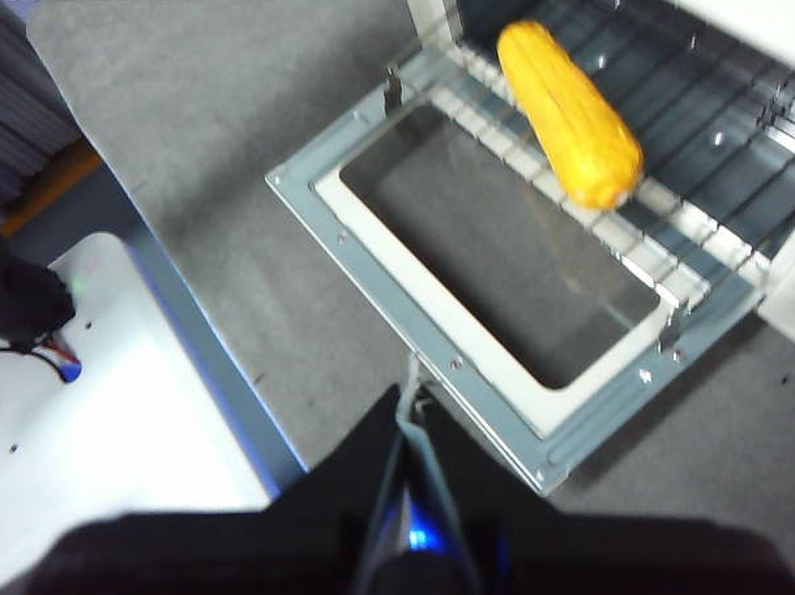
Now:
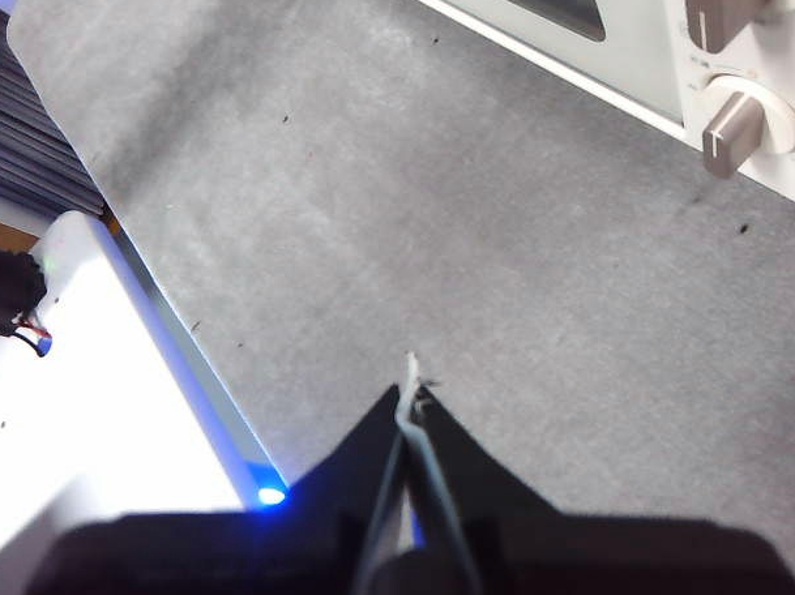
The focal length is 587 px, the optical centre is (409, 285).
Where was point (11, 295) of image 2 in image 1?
[35, 314]
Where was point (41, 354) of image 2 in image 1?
[66, 379]
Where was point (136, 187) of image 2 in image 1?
[192, 227]
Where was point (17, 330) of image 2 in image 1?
[37, 350]
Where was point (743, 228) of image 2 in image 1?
[784, 380]
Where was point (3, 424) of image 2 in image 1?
[13, 448]
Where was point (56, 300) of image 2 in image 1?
[88, 326]
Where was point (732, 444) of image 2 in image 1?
hidden
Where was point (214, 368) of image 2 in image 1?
[280, 424]
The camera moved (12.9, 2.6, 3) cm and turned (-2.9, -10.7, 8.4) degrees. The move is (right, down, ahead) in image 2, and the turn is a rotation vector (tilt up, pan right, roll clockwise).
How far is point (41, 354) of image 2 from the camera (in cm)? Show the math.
Same point in image 1: (66, 379)
Lens distortion: small
Corrected for the turn = (66, 379) rotated by (2.9, 10.7, -8.4) degrees = (215, 379)
Disparity in x = 215 − 41 = 174 px
Pixels from centre = 215 − 409 = -194 px
Depth = (focal length × move right − pixels from centre × move ahead) ÷ disparity = (587 × 12.9 − (-194) × 3) ÷ 174 = (7572.3 − (-582)) ÷ 174 = 8154.3 ÷ 174 = 46.9 cm
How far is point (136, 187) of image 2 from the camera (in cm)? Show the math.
Same point in image 1: (192, 227)
Lens distortion: small
Corrected for the turn = (192, 227) rotated by (2.9, 10.7, -8.4) degrees = (301, 224)
Disparity in x = 301 − 136 = 165 px
Pixels from centre = 301 − 409 = -108 px
Depth = (focal length × move right − pixels from centre × move ahead) ÷ disparity = (587 × 12.9 − (-108) × 3) ÷ 165 = (7572.3 − (-324)) ÷ 165 = 7896.3 ÷ 165 = 47.9 cm
